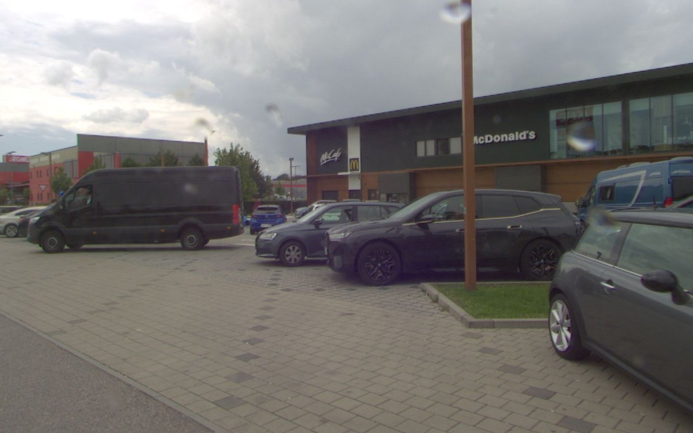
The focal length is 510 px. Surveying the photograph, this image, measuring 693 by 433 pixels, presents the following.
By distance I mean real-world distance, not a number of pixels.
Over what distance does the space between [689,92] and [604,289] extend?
3674cm

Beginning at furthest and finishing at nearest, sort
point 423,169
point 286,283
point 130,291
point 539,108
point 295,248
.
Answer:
1. point 423,169
2. point 539,108
3. point 295,248
4. point 286,283
5. point 130,291

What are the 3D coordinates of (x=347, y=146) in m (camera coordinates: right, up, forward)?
(0.07, 7.09, 52.91)

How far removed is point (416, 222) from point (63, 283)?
679 cm

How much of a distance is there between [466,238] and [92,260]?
9.75 m

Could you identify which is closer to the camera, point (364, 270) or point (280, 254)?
point (364, 270)

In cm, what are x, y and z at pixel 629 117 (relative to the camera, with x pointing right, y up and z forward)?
(1943, 660, 3628)

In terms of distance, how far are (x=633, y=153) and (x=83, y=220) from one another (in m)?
35.3

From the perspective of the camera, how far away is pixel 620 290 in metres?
4.14

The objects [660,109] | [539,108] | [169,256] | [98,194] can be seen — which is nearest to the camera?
[169,256]

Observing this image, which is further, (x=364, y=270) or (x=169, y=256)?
(x=169, y=256)

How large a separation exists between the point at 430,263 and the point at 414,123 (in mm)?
39614

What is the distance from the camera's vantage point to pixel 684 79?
3403cm

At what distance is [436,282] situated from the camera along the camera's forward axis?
9039mm

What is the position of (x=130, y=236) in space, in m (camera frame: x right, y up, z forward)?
(-6.83, -0.61, 15.51)

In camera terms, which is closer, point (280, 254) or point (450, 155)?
point (280, 254)

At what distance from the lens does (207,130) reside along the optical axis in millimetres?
31096

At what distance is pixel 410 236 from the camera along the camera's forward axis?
9.16 meters

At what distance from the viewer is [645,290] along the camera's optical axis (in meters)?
3.79

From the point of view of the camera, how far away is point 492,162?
1683 inches

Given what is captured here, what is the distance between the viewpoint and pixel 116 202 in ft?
50.8

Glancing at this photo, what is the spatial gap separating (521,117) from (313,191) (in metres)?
23.9

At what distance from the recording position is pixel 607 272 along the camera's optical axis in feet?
14.1
